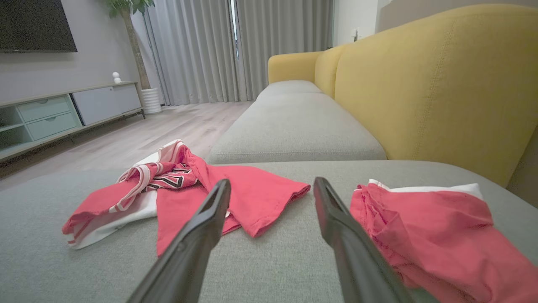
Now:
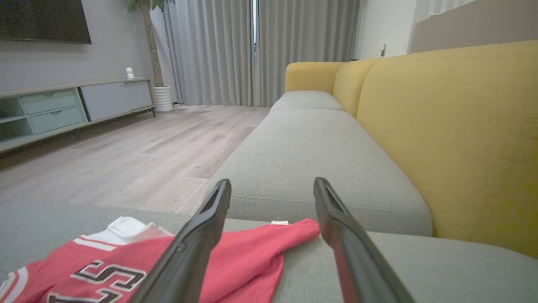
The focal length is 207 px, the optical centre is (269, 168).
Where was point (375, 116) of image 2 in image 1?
[348, 92]
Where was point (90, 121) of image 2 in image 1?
[84, 125]
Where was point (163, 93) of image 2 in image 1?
[151, 95]
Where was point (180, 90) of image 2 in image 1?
[167, 92]
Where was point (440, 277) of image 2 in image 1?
[373, 168]
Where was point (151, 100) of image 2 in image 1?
[140, 102]
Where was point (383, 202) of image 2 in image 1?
[346, 146]
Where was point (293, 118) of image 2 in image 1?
[276, 101]
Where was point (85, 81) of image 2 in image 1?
[75, 87]
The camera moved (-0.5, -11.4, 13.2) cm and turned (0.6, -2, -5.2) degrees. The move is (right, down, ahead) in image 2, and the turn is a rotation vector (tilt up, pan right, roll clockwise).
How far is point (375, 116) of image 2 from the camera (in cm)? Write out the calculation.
Match in image 1: (348, 92)
Lens distortion: small
Corrected for the turn = (348, 92) rotated by (-0.6, 2, 5.2) degrees = (363, 101)
Disparity in y = 101 - 116 = -15 px
Pixels from centre = 101 - 168 = -67 px
Depth = (focal length * move down - pixels from centre * move ahead) / disparity = (207 * (-11.4) - (-67) * 13.2) / (-15) = (-2359.8 - (-884.4)) / (-15) = -1475.4 / (-15) = 98.4 cm
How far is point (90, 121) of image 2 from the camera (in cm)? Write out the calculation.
Match in image 1: (84, 125)
Lens distortion: too large to triangulate
Depth by eye ≈ 189.1 cm
